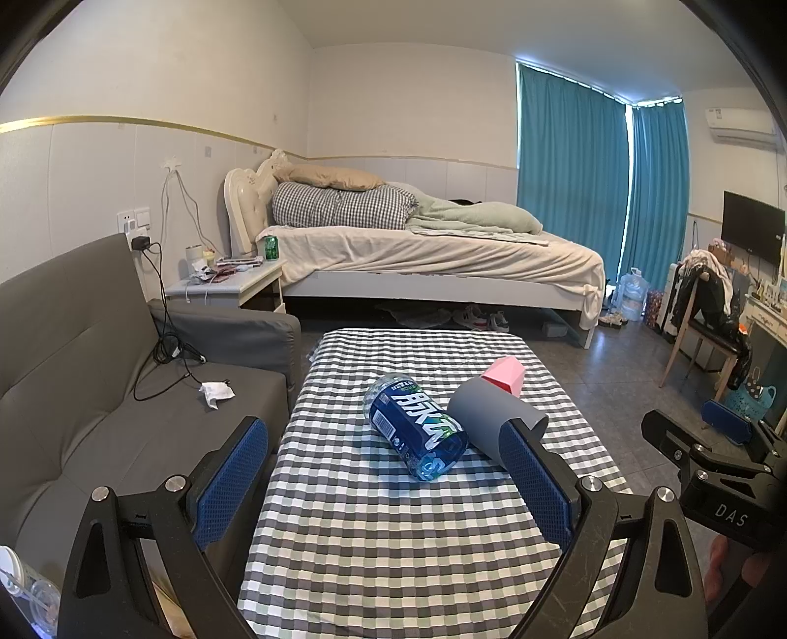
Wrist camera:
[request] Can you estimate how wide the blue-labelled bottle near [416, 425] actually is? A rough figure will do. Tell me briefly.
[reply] Roughly 6 cm.
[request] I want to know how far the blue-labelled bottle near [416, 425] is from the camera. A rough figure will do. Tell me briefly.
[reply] About 27 cm.
